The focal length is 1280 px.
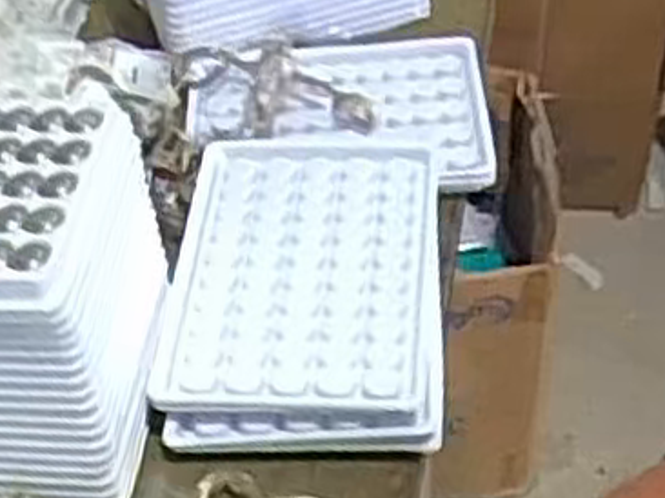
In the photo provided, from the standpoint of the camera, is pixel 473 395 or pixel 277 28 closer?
pixel 277 28

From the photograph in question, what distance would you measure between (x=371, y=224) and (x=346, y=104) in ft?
0.27

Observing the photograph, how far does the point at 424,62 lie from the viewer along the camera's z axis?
57.7cm

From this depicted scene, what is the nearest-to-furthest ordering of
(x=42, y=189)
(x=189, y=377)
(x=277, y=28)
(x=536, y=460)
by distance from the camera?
(x=42, y=189) → (x=189, y=377) → (x=277, y=28) → (x=536, y=460)

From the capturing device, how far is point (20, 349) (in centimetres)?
38.1

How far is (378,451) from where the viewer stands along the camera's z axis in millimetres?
432

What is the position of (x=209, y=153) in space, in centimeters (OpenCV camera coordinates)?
(-5.0, -3.9, 51.6)

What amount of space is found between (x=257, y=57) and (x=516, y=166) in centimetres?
71.4

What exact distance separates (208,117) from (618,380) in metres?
0.87

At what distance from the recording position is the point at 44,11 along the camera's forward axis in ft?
2.10

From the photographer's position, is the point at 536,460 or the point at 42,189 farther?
the point at 536,460

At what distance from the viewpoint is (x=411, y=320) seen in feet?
1.49

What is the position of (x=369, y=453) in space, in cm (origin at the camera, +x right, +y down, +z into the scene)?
(1.3, 6.9, 43.3)

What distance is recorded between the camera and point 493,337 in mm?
1099

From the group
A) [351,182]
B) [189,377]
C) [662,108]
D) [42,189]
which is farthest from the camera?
[662,108]

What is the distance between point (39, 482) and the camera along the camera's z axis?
1.367 feet

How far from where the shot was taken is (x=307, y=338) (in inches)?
17.65

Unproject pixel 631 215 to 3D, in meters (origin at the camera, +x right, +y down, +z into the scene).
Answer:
(0.355, -0.040, 1.530)

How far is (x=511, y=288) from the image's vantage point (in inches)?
41.72

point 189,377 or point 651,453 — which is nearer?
point 189,377

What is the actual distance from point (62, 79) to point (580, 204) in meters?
1.06

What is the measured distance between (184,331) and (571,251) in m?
1.07

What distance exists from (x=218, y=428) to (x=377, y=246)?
0.09m
